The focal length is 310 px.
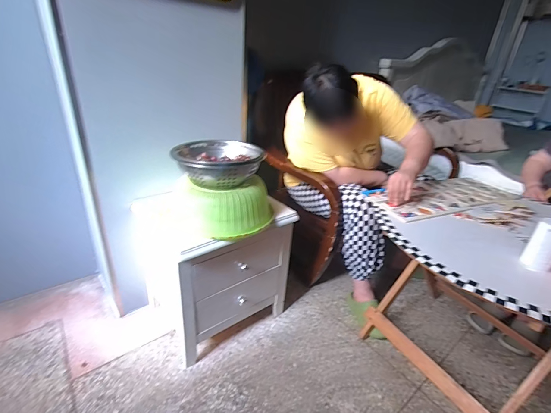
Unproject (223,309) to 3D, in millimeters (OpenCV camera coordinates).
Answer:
(-175, 350, 1040)

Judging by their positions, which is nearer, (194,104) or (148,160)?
(148,160)

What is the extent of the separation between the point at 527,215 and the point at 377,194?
0.479m

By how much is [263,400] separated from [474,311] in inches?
38.70

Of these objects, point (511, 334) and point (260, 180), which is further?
point (511, 334)

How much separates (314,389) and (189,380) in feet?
1.359

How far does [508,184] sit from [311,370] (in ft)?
4.833

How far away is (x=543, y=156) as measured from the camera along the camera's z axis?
4.531ft

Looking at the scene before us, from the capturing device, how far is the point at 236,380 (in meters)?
1.024

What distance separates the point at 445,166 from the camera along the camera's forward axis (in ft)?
6.061

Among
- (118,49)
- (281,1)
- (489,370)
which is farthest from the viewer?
(281,1)

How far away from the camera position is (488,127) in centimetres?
188.8

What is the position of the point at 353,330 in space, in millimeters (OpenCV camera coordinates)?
(315, 503, 1238)

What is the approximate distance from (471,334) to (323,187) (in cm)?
87.7

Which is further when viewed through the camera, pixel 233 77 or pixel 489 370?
pixel 233 77

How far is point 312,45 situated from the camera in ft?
5.058

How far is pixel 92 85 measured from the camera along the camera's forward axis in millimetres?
900

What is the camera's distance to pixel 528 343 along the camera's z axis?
1187 mm

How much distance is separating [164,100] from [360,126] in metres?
0.764

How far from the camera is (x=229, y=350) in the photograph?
1.119 meters

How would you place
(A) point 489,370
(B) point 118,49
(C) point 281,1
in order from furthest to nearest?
(C) point 281,1
(A) point 489,370
(B) point 118,49

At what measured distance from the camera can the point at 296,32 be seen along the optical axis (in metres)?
1.427

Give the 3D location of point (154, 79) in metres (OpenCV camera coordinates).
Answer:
(-0.452, -0.476, 1.142)
